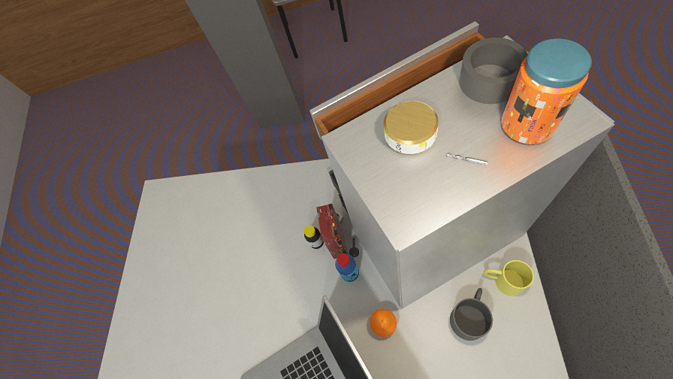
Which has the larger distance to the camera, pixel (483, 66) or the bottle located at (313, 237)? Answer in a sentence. Of pixel (483, 66) and the bottle located at (313, 237), the more remote from the camera is the bottle located at (313, 237).
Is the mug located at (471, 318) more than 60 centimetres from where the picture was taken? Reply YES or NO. YES
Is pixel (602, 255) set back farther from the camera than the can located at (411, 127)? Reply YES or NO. YES
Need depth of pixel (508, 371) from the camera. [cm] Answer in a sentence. The distance between the lens and pixel (508, 371) is 85.0 centimetres.
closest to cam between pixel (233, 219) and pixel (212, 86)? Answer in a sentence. Comparing pixel (233, 219) with pixel (212, 86), the nearer to the camera is pixel (233, 219).
